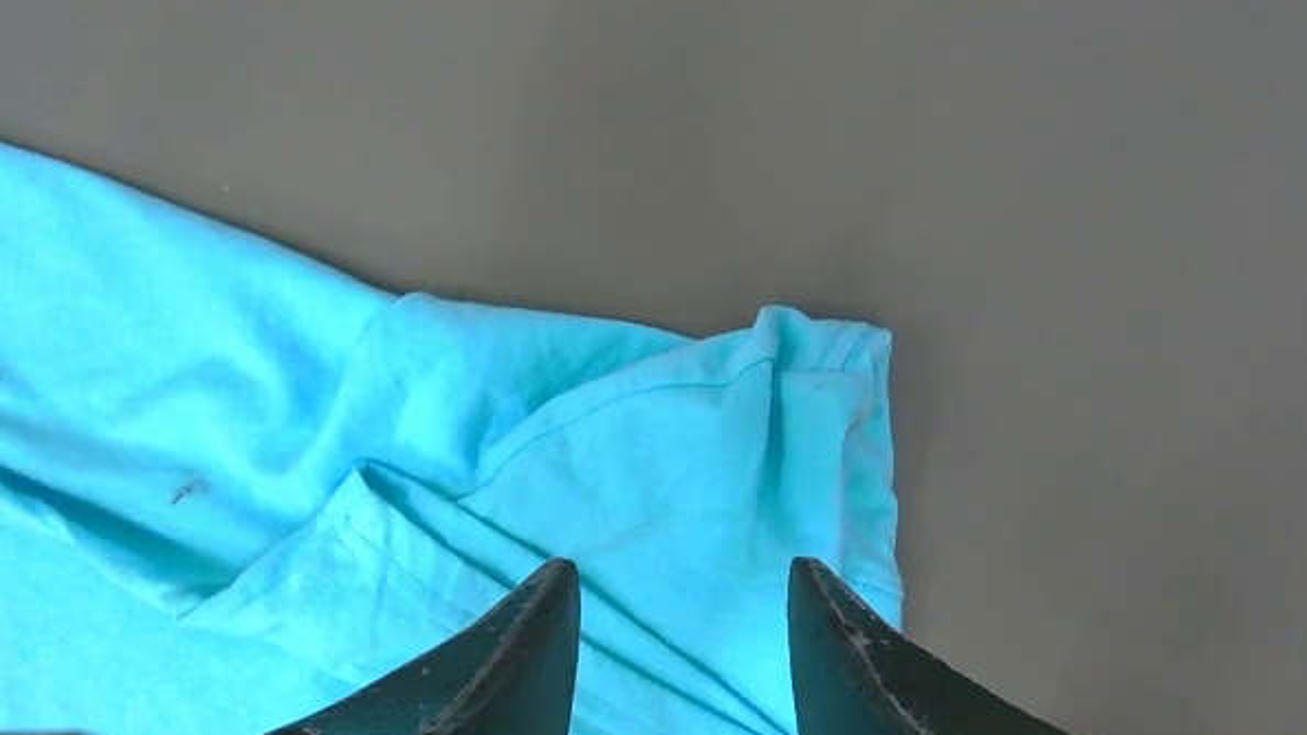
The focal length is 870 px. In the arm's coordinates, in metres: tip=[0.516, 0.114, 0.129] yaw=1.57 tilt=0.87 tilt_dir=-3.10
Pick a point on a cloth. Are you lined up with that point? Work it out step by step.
Cloth: pixel (280, 472)
Where the gripper would land if lowered straight down: (704, 532)
Offset right in the picture ~ -0.123 m
Offset up in the picture ~ 0.015 m
Picture right, in the arm's axes = (cos(yaw), sin(yaw)) = (cos(1.57), sin(1.57)) = (0.001, 1.000)
Picture up, in the arm's axes = (-sin(yaw), cos(yaw)) = (-1.000, 0.001)
Move = offset right * picture right + offset up * picture up = -0.123 * (0.001, 1.000) + 0.015 * (-1.000, 0.001) = (-0.015, -0.123) m
Goal = tip + move = (0.516, 0.114) + (-0.015, -0.123) = (0.501, -0.009) m
Distance to move = sqrt((-0.015)**2 + (-0.123)**2) = 0.124 m
Lined up (within 0.02 m)? 0.124 >= 0.02, so no
